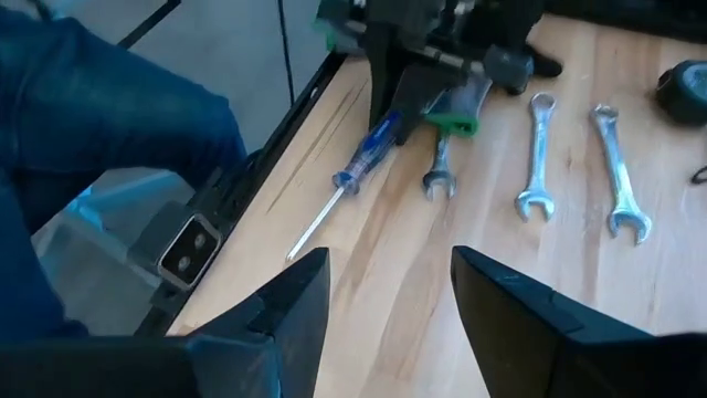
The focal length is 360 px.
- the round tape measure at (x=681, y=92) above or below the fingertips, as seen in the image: above
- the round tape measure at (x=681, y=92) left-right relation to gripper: right
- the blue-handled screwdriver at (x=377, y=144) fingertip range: 20 centimeters
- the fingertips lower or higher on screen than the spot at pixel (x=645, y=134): lower
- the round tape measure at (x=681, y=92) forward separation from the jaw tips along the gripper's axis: 24 centimeters
